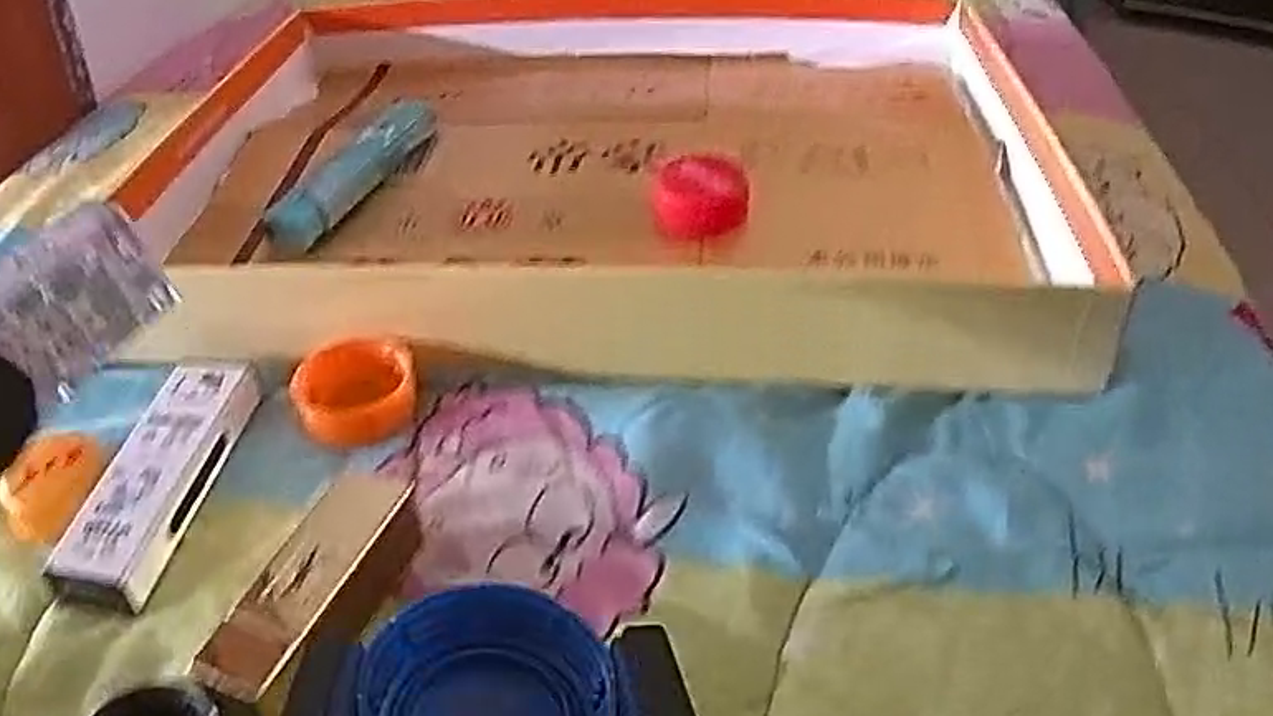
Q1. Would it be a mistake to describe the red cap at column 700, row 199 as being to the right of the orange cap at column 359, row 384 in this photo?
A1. no

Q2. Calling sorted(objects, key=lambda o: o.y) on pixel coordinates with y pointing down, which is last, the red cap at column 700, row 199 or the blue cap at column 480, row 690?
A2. the blue cap

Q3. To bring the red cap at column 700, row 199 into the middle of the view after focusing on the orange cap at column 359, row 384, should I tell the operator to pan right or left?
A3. right

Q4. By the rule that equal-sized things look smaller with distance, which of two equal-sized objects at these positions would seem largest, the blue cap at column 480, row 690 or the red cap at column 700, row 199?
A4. the blue cap

